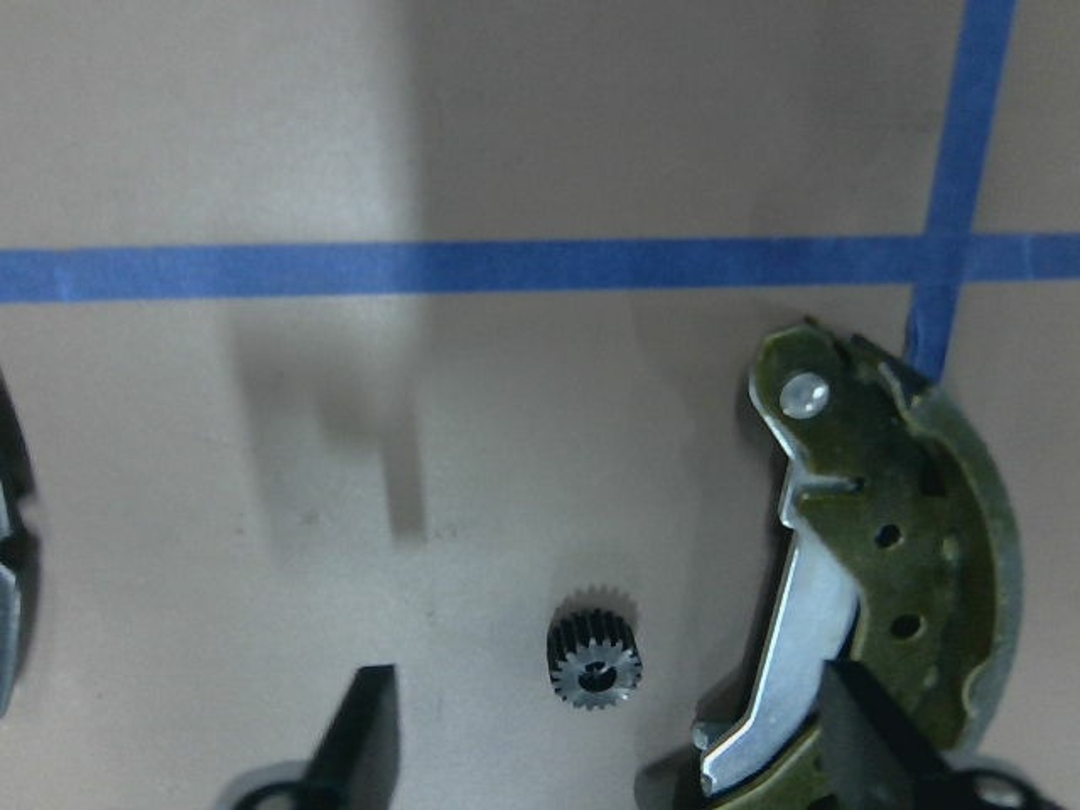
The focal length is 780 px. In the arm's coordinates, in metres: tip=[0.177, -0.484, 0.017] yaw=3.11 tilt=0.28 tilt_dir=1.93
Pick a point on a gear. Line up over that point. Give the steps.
Gear: pixel (594, 662)
Spot straight below the gripper: (588, 624)
Error right in the image ≈ 0.001 m
Error up in the image ≈ -0.010 m
Image right, in the arm's axes = (cos(yaw), sin(yaw)) = (cos(3.11), sin(3.11)) = (-1.000, 0.032)
Image up, in the arm's axes = (-sin(yaw), cos(yaw)) = (-0.032, -1.000)
Move = error right * image right + error up * image up = 0.001 * (-1.000, 0.032) + (-0.010) * (-0.032, -1.000) = (-0.001, 0.010) m
Target = tip + move = (0.177, -0.484) + (-0.001, 0.010) = (0.176, -0.474) m
Length of the move = sqrt((-0.001)^2 + 0.010^2) = 0.010 m
Already lined up (within 0.02 m)? 0.010 < 0.02, so yes
